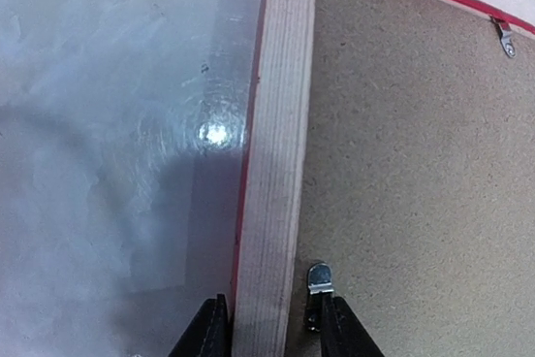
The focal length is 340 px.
From the hand's current position, the small metal clip @ <502, 25> is to the right.
In the camera picture, the jaws need to travel toward the small metal clip @ <502, 25> by going up.
The small metal clip @ <502, 25> is at a depth of 0.122 m.
